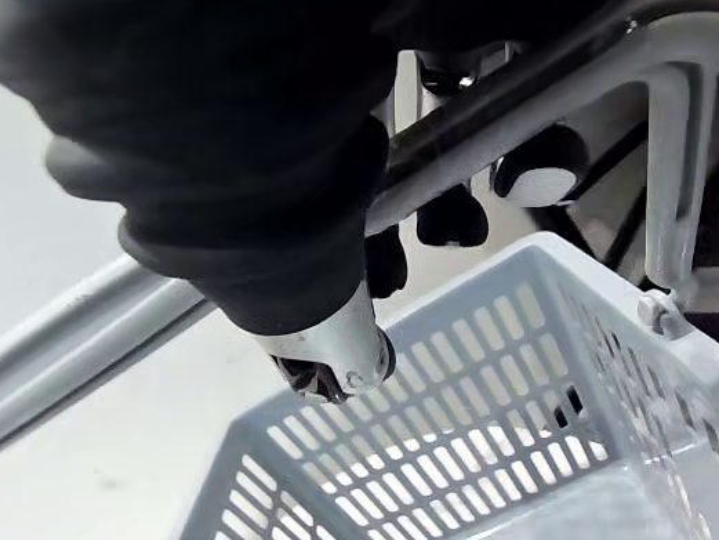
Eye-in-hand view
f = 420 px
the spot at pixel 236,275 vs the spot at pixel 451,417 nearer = the spot at pixel 236,275
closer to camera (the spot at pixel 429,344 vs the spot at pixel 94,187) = the spot at pixel 94,187
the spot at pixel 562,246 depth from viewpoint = 27.3 cm
